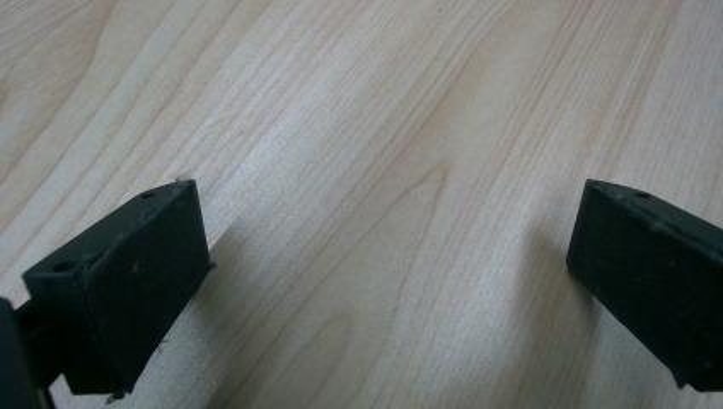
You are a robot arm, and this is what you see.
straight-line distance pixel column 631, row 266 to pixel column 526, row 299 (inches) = 1
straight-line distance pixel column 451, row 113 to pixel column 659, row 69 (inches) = 3
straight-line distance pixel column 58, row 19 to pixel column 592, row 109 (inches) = 7
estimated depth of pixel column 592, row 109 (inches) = 4
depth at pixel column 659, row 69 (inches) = 5
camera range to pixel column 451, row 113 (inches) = 4
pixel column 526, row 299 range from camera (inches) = 4
